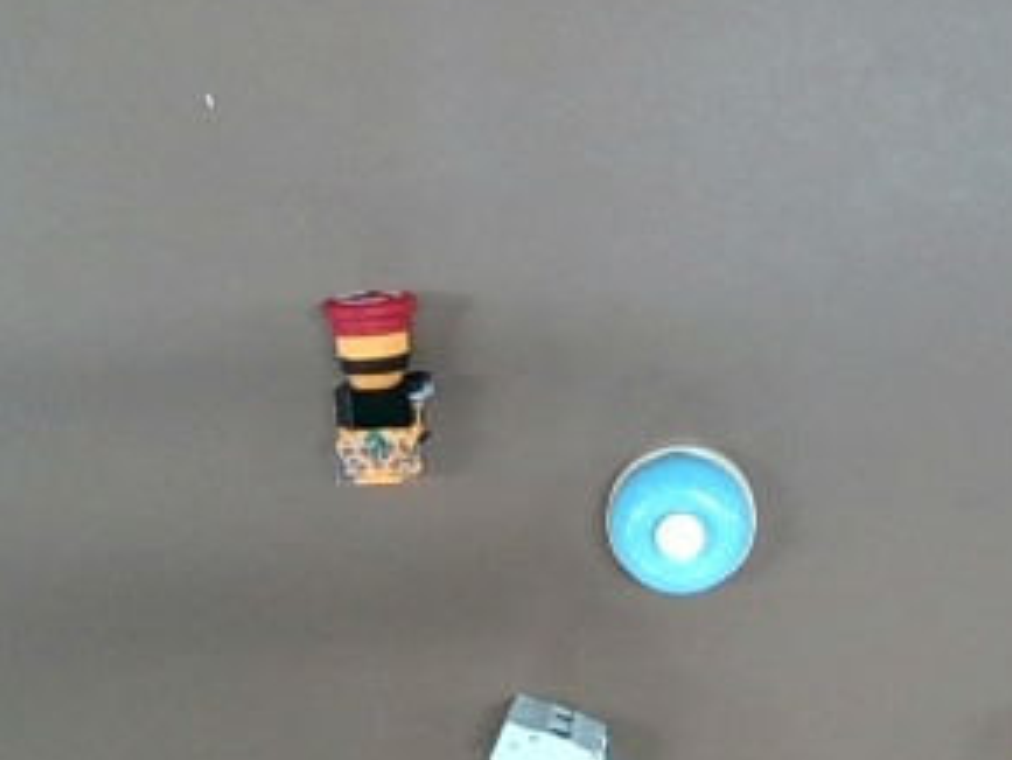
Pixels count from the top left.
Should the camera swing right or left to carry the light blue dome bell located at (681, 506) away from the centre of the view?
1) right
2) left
2
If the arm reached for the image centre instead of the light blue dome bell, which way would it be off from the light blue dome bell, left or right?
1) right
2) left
2
